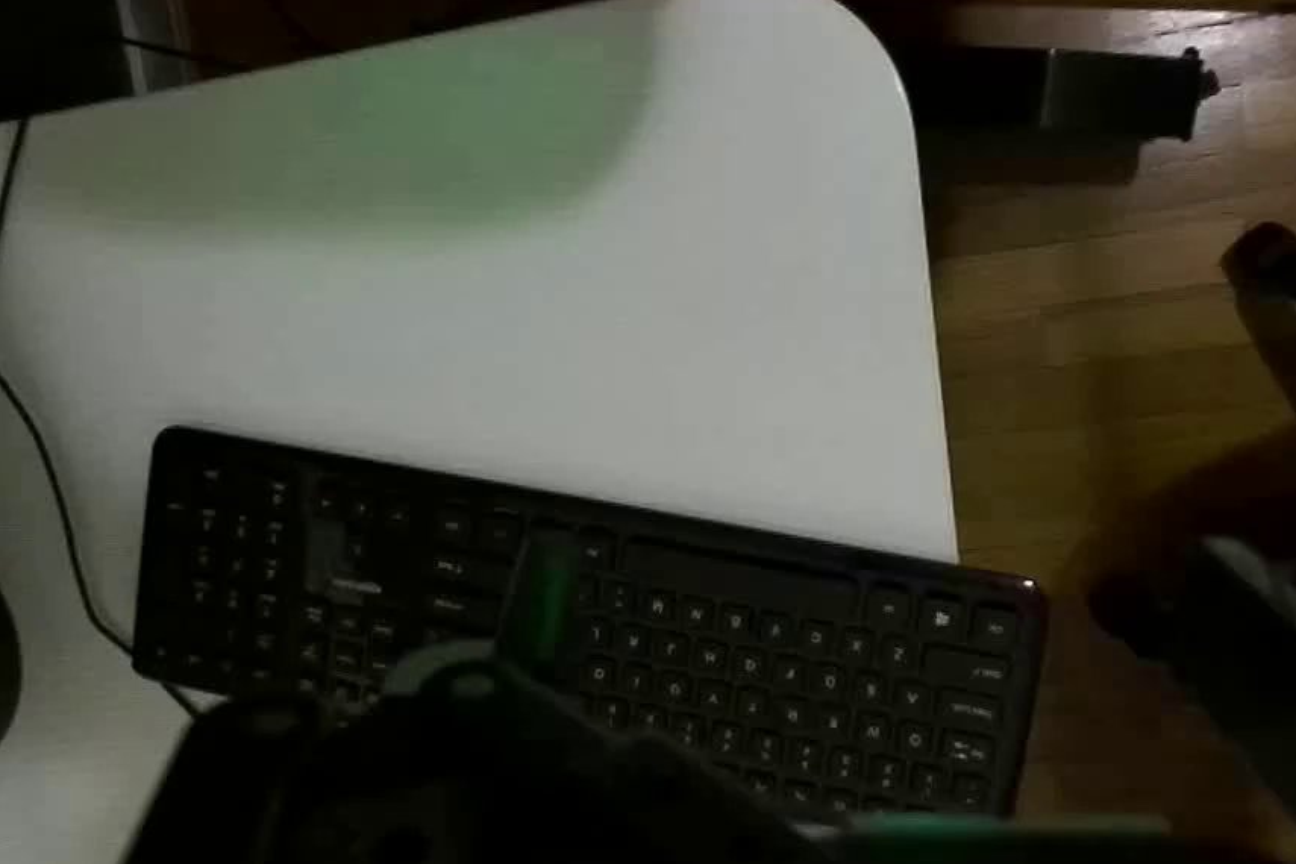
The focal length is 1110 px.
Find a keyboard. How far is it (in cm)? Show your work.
Position in the image: (829, 663)
Edge pixels: (143, 556), (1029, 715)
Size in pixels = sqrt((1029 - 143)**2 + (715 - 556)**2) = 900 px
True size ~ 44.8 cm
Depth = focal length * true size / size in pixels = 1110 * 44.8 / 900 = 55.3 cm
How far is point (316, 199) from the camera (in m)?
0.545
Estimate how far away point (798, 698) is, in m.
0.519
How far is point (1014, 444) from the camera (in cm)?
124.5
